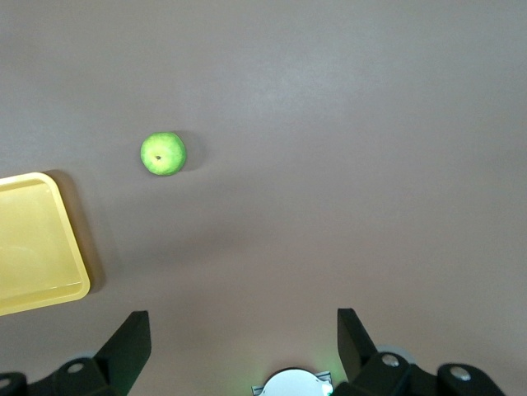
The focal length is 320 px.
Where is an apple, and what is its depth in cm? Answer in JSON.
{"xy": [163, 153], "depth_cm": 54.8}
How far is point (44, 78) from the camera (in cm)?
57.7
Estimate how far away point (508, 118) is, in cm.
63.2
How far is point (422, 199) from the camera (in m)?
0.66
